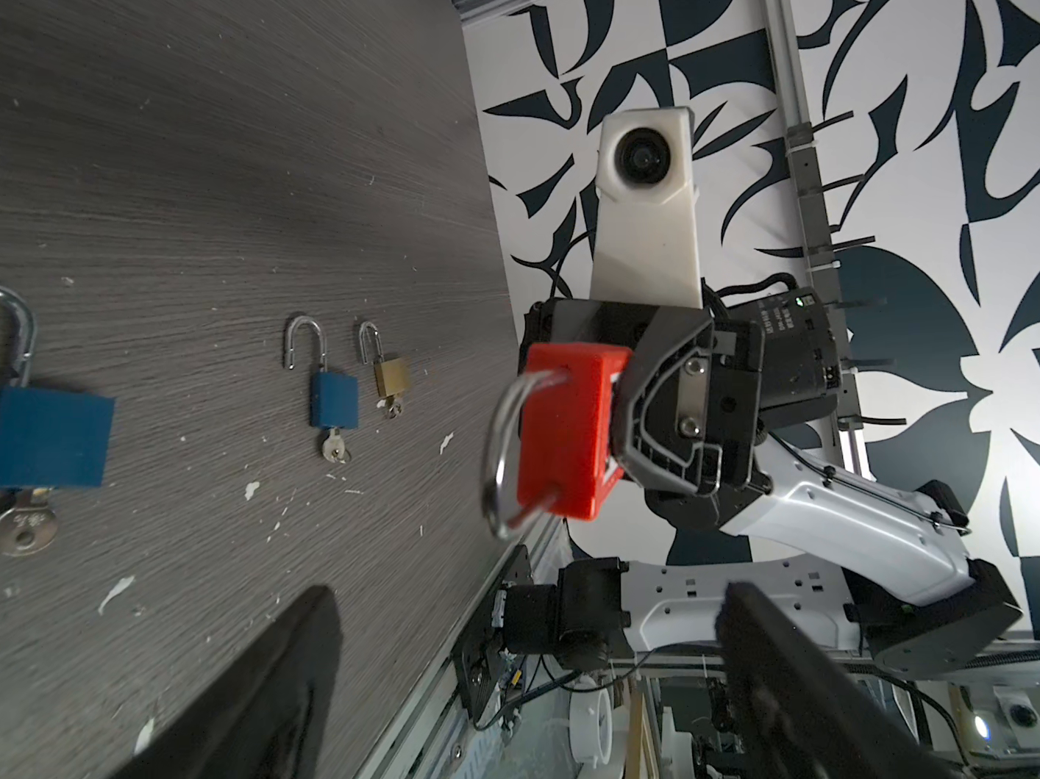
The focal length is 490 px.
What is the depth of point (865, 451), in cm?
69.0
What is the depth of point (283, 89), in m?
0.361
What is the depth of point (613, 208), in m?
0.204
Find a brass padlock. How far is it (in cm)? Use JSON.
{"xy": [393, 372], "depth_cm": 42.3}
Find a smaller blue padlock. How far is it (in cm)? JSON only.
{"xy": [334, 387], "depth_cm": 34.3}
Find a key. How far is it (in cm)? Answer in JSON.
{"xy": [25, 528], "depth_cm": 18.2}
